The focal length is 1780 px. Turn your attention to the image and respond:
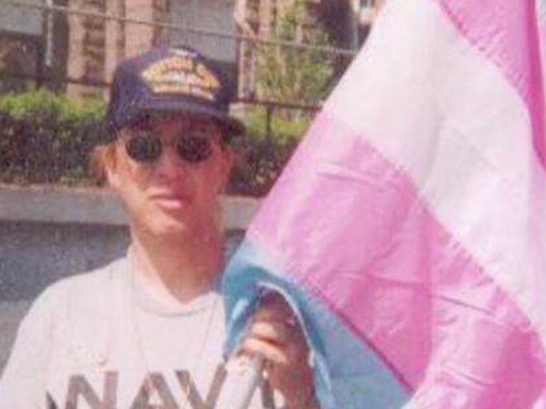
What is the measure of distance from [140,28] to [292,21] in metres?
3.44

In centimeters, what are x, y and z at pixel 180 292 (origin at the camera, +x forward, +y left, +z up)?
(313, 16, -15)

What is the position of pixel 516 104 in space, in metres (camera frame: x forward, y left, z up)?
(3.42, -0.47, 0.19)

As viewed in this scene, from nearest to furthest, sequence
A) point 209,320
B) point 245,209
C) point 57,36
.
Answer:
point 209,320 < point 245,209 < point 57,36

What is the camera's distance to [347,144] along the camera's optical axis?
327cm

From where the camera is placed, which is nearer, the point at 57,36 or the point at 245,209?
the point at 245,209

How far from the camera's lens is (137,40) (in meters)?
28.2

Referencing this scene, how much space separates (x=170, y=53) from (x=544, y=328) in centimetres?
86

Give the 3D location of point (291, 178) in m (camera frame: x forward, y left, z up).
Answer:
(3.27, -0.03, 0.05)

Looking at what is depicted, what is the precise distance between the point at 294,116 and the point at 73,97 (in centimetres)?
304

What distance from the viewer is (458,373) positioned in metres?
3.22

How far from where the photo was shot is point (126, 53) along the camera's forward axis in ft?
89.8

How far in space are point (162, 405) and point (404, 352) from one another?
1.55 ft

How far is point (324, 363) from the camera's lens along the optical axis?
3098mm

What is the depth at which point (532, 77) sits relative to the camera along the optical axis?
11.4 ft

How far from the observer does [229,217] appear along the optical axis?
21.5 metres

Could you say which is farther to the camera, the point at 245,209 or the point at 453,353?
the point at 245,209

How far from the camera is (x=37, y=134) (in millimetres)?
20766

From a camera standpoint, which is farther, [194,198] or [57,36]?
[57,36]

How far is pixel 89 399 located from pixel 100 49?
25509 millimetres

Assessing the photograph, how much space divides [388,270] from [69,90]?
2304 cm

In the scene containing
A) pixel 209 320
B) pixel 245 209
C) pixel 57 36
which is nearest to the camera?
pixel 209 320

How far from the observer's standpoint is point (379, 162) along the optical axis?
3278mm
